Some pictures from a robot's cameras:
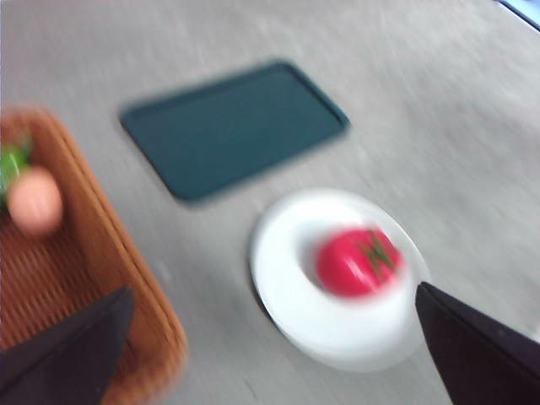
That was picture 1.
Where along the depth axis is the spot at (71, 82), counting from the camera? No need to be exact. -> Looks like 0.48 m.
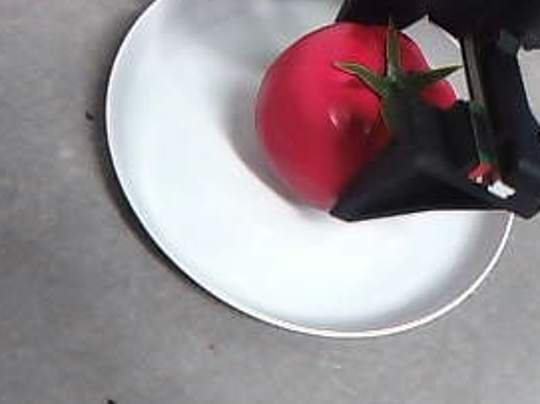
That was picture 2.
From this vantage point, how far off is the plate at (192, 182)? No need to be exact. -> About 0.39 m.
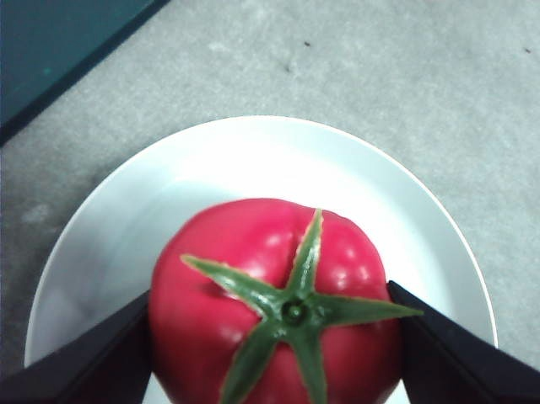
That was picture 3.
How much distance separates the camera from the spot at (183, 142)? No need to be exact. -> Roughly 0.18 m from the viewpoint.
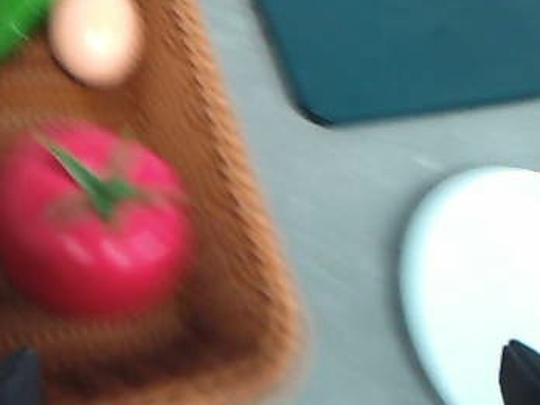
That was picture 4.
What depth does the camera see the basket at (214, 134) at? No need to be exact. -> About 0.33 m from the camera.
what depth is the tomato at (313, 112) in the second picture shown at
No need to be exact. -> Its depth is about 0.36 m.
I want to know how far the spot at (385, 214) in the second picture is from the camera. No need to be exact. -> Looks like 0.36 m.
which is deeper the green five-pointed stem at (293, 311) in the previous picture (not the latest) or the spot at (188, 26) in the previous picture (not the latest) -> The spot at (188, 26) in the previous picture (not the latest) sits farther back.
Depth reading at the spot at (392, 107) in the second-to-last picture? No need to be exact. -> It's 0.23 m away.
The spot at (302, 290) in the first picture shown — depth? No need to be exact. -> The spot at (302, 290) in the first picture shown sits about 0.39 m away.
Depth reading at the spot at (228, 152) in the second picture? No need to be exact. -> It's roughly 0.40 m from the lens.
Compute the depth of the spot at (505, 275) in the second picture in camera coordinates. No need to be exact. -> Roughly 0.41 m.
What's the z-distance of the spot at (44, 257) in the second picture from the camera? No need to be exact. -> Around 0.36 m.
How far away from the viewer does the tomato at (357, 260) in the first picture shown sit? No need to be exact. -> That's 0.35 m.
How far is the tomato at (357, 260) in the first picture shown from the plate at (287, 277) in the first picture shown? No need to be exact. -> Best guess: 0.08 m.
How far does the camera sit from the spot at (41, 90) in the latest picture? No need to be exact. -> Maybe 0.37 m.
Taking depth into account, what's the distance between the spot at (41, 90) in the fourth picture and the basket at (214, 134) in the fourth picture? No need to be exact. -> I get 0.11 m.
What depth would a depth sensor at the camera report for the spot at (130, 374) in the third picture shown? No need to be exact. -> Looks like 0.10 m.
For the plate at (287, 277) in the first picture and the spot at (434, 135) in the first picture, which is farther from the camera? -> The spot at (434, 135) in the first picture, by depth.
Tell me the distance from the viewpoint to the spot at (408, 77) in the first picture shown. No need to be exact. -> Maybe 0.64 m.
